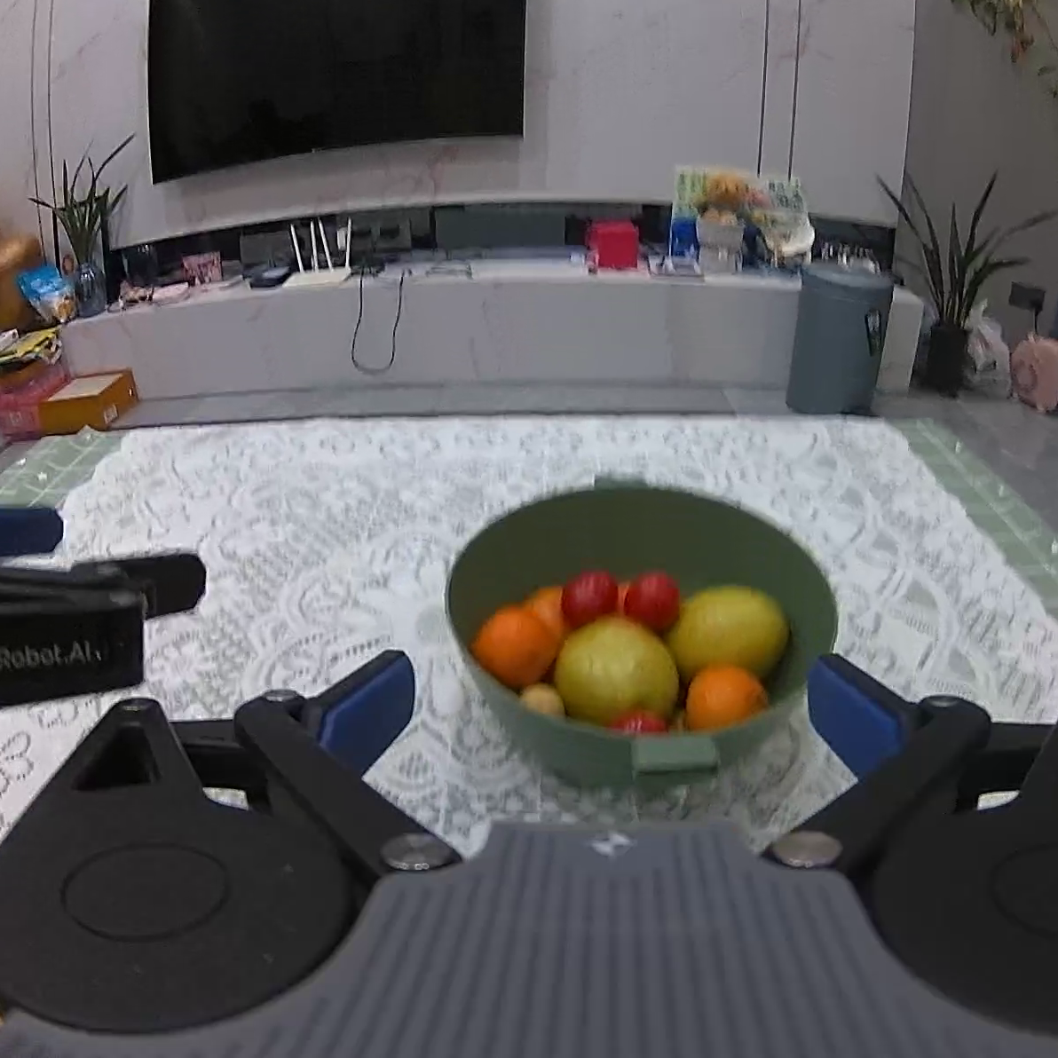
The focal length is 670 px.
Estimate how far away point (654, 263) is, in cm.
187.0
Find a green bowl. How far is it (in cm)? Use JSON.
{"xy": [625, 531], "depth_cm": 41.7}
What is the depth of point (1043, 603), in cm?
44.3
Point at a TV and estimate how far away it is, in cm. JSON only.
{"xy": [389, 34], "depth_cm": 146.3}
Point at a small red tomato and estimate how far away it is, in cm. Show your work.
Location: (590, 595)
Opposite edges: (560, 609), (616, 585)
Size in pixels = √((616 - 560)² + (609 - 585)²) = 61 px
Actual size ≈ 3.3 cm
Distance from the camera = focal length · actual size / size in pixels = 670 · 3.3 / 61 = 36.2 cm
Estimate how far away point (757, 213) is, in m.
1.85
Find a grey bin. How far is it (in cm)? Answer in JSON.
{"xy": [842, 319], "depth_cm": 158.9}
